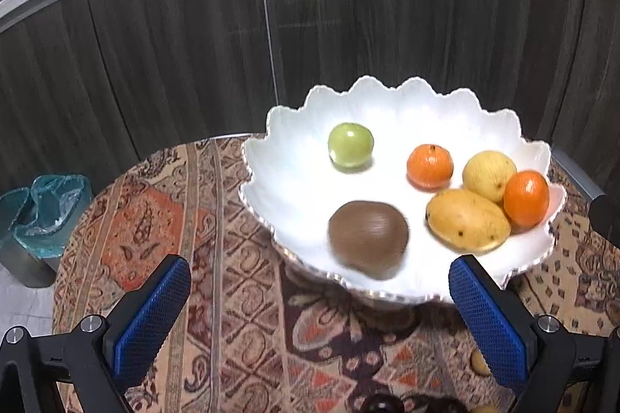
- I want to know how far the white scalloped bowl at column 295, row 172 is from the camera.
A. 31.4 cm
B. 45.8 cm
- A
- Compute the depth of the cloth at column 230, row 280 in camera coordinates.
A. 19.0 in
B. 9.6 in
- B
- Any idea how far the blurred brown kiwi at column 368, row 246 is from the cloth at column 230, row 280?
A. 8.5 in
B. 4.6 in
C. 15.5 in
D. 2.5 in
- B
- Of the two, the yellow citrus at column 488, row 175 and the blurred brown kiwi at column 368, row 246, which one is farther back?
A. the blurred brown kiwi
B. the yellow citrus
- B
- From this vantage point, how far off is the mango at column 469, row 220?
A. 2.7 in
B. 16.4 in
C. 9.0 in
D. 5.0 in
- C
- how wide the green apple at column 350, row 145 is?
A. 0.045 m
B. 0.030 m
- A
